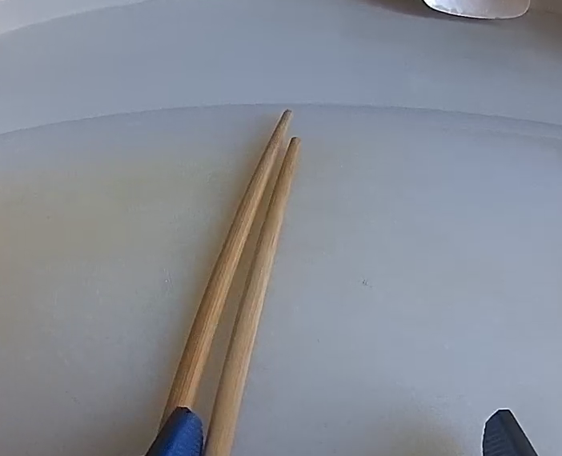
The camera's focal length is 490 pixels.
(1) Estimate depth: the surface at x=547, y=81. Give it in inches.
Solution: Around 11.5 inches
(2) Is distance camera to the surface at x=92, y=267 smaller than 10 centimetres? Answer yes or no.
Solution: No
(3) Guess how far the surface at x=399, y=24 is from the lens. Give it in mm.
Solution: Around 354 millimetres
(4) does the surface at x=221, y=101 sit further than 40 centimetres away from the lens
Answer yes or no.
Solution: No
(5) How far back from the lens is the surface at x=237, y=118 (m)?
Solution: Around 0.234 metres
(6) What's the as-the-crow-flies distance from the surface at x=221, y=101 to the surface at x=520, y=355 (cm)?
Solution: Around 19.8 centimetres
